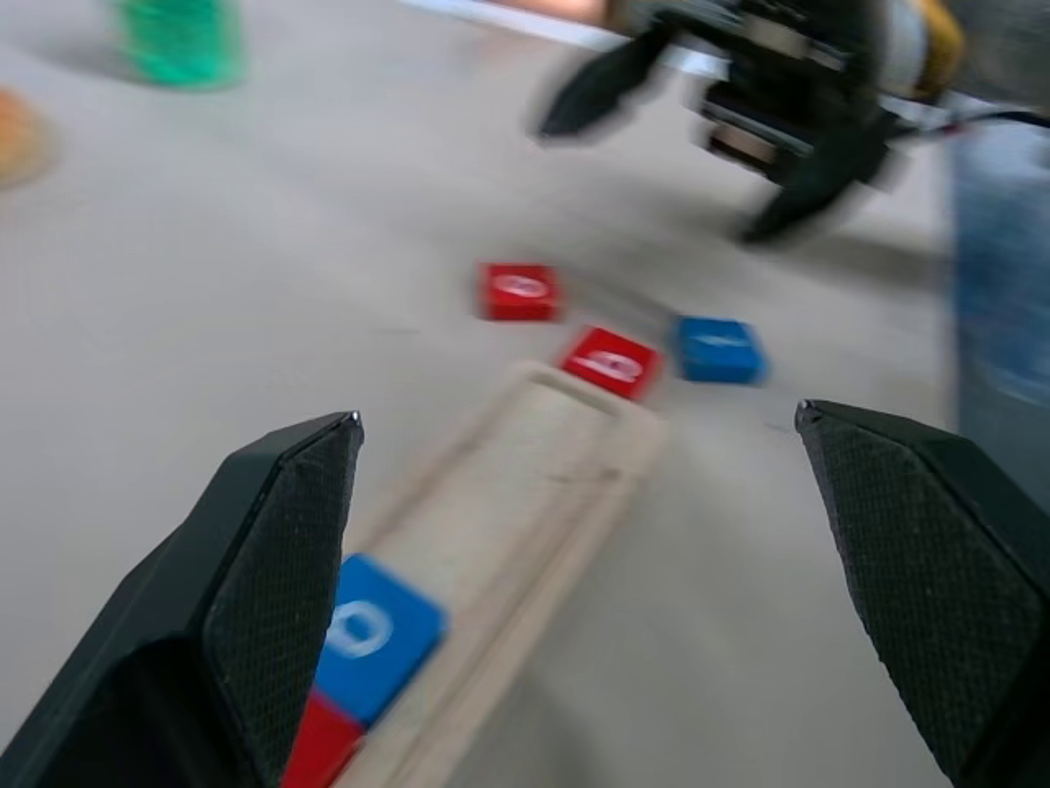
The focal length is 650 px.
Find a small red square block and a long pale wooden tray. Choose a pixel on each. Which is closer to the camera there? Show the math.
Small red square block: at (607, 360), depth ≈ 24.1 cm
Long pale wooden tray: at (494, 529), depth ≈ 18.3 cm
Compare the depths: 18.3 < 24.1
Closer: long pale wooden tray
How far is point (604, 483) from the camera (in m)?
0.199
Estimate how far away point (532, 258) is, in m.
0.294
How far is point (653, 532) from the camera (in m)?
0.191
